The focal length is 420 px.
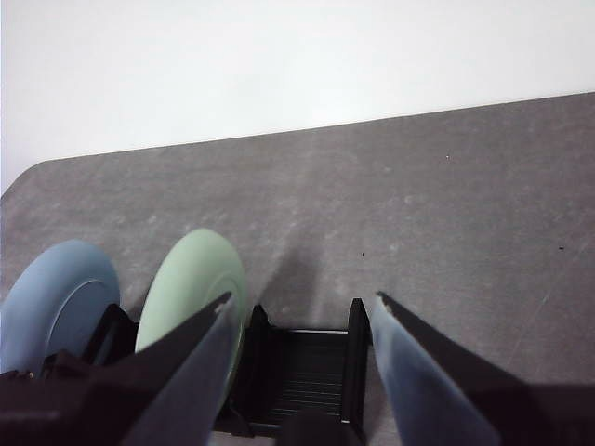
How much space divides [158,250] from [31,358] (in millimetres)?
282

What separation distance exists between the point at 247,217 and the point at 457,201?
306mm

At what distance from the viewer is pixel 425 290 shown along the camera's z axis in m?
0.487

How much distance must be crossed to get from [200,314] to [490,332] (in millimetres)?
402

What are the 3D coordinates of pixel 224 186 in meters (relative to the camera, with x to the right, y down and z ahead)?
(-0.137, -0.061, 0.715)

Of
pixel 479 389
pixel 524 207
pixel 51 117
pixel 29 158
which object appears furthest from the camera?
pixel 29 158

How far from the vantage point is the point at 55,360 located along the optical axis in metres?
0.395

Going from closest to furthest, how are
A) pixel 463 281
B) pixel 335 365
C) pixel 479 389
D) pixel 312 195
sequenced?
pixel 479 389 < pixel 335 365 < pixel 463 281 < pixel 312 195

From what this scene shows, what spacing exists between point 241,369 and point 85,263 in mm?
204

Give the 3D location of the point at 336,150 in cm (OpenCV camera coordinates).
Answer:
(5.2, -12.0, 69.9)

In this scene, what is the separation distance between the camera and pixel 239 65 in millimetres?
700

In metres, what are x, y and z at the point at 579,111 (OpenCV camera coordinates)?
(0.395, -0.160, 0.605)

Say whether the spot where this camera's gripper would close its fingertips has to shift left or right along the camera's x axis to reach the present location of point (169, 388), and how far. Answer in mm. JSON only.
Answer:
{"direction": "left", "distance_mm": 26}

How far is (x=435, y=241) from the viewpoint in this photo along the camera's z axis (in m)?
0.528

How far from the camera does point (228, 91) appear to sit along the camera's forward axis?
2.423 ft

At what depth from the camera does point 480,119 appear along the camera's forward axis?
0.653 metres

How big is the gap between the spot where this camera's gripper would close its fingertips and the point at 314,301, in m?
0.402

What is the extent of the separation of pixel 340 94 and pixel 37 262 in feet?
1.658

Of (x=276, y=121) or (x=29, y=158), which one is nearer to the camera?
(x=276, y=121)

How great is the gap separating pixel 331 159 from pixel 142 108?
384mm

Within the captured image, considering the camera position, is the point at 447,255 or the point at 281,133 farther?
the point at 281,133

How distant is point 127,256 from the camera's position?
0.663 meters

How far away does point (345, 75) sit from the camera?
0.681 meters

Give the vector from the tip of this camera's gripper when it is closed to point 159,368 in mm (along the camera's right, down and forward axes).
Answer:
(-30, -1, -40)

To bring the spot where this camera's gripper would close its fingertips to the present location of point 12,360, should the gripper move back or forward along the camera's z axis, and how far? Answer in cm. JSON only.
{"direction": "forward", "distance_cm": 24.6}

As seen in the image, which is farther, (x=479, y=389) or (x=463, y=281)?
(x=463, y=281)

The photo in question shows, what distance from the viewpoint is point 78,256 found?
1.446ft
